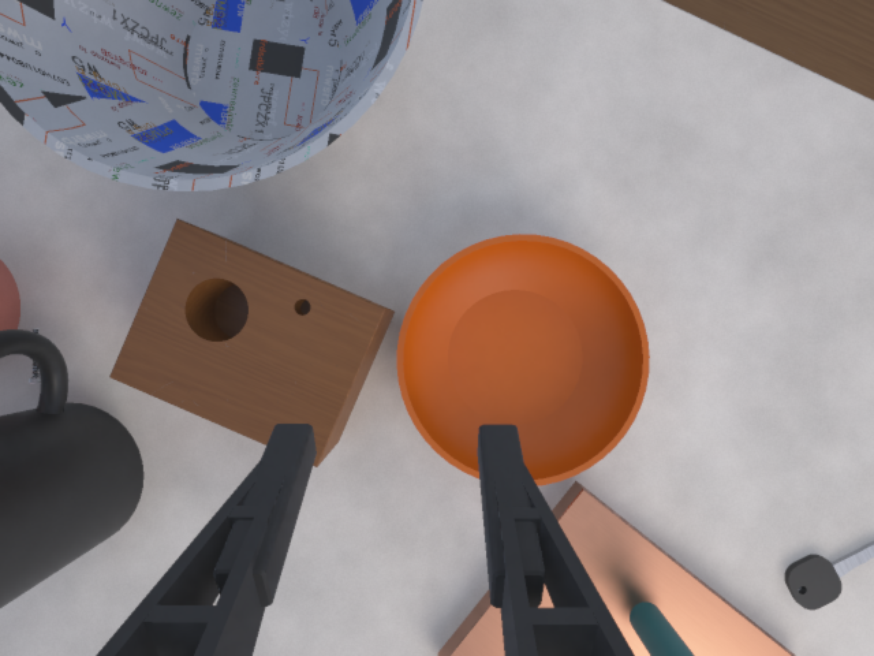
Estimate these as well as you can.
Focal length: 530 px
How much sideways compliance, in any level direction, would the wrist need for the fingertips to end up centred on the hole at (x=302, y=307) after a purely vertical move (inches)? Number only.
2.2
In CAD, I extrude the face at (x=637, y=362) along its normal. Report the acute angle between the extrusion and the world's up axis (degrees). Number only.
78
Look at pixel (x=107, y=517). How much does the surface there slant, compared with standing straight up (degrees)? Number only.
0
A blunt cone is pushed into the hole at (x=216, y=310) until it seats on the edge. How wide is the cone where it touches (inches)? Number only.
1.0
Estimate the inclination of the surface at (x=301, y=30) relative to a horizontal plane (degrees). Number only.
0
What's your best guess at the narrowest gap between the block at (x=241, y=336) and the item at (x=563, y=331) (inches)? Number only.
0.3
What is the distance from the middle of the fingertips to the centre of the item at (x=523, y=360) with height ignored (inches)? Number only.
1.9
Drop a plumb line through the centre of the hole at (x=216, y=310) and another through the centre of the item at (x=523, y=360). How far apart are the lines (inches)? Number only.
4.9
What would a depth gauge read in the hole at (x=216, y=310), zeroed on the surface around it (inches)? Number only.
1.1
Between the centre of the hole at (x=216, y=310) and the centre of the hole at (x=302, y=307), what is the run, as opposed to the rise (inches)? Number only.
1.3
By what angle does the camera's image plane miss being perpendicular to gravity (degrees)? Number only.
1
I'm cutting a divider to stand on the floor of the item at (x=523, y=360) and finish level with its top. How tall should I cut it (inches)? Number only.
0.9
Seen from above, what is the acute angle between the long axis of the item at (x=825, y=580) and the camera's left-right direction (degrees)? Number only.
27
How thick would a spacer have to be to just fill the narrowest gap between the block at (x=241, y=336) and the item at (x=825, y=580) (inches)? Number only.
8.7
